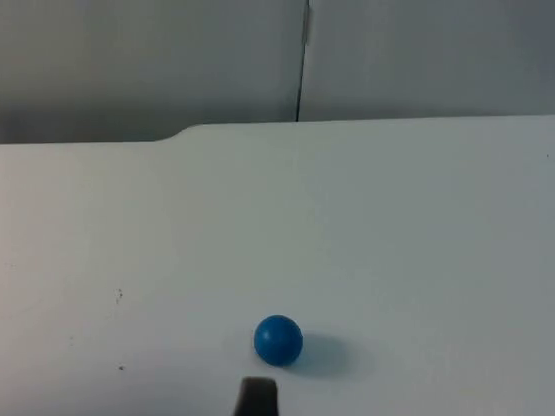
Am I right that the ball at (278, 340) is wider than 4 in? No
